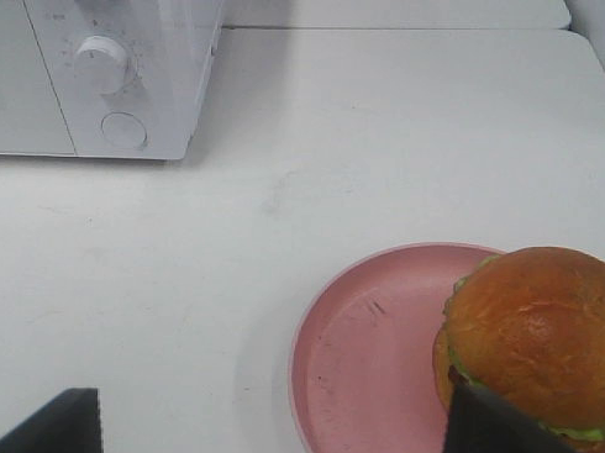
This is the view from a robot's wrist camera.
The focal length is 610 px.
Operator question: is the round pink plate @ (371, 372) on the right of the gripper?
Yes
How far does the TCP still need to travel forward to reach the level of the round pink plate @ (371, 372) in cm? Roughly is fine. Just the number.
25
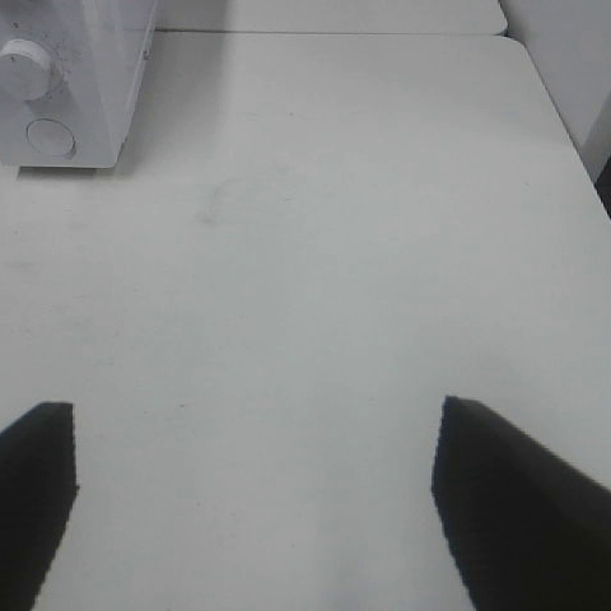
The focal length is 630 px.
Operator question: is the microwave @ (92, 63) on the right of the gripper?
No
How far does the TCP still need to travel forward to reach the level of the microwave in cm? Roughly is fine. Just the number.
37
